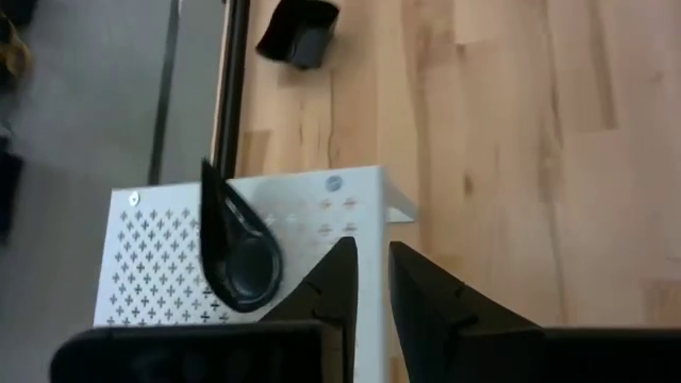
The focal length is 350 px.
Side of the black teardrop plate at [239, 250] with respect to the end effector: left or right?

left

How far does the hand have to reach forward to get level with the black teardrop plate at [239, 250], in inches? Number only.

3.5

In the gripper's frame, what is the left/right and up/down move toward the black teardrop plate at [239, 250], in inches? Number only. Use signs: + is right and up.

(-2.9, -1.9)

